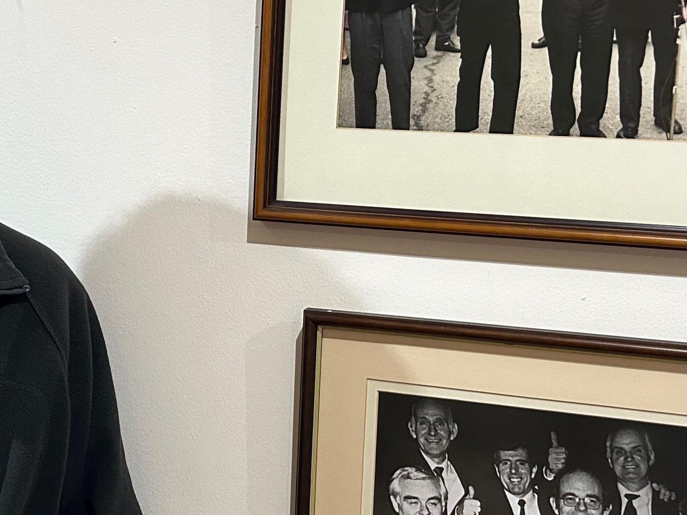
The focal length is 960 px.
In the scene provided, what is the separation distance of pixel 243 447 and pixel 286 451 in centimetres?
5

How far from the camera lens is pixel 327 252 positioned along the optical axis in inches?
40.6

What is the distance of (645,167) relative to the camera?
937 millimetres

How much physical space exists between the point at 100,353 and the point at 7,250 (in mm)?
153

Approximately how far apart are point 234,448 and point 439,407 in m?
0.24

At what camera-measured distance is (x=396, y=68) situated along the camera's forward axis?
0.98 meters

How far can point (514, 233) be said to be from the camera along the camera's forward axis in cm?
96

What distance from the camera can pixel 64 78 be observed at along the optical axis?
1076 mm

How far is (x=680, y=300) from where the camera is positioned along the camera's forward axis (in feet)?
3.14

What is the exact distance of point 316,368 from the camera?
3.37ft

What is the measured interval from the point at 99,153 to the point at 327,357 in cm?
35

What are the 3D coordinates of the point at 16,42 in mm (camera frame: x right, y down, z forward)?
(-378, -249, 1084)

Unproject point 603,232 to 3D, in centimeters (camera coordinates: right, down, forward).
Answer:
(25, -2, 94)

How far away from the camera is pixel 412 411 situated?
3.34 ft

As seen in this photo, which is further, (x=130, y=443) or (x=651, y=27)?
(x=130, y=443)

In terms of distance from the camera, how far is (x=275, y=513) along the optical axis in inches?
42.2

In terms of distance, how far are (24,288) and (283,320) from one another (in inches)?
10.9

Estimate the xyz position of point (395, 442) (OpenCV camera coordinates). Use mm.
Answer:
(54, 196, 1025)

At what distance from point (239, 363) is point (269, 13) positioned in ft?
1.25
